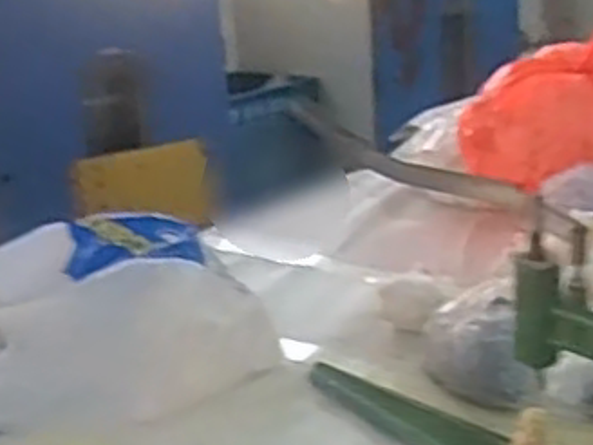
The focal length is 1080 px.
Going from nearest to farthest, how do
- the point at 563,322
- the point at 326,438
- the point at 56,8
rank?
the point at 563,322 → the point at 326,438 → the point at 56,8

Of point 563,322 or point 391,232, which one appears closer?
point 563,322

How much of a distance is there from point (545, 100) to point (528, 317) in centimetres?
63.0

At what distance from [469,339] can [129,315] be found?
1.114 feet

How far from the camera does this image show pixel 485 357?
1034 millimetres

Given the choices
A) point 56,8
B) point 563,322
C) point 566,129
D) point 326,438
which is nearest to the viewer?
point 563,322

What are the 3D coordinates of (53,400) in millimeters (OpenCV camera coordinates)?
(-239, 175, 1047)

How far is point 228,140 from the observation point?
268.0cm

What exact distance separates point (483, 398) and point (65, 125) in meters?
1.73

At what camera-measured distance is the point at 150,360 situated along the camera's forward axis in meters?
1.08

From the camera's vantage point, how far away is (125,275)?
108.4cm

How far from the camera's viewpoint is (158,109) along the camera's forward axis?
265.4 cm

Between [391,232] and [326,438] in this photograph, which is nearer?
[326,438]

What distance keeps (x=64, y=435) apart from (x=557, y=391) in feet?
1.58

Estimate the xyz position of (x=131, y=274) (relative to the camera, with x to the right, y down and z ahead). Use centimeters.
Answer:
(-16.7, 5.2, 108.4)

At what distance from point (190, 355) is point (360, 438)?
0.20m

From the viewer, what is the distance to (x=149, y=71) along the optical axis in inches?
103.32

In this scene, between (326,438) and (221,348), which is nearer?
(326,438)

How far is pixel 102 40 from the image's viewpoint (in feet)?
8.37

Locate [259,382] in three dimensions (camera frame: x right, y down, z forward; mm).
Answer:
(-39, 168, 1121)

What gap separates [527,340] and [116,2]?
1876mm

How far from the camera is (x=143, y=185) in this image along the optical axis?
2073 millimetres

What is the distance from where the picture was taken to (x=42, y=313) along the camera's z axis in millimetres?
1057
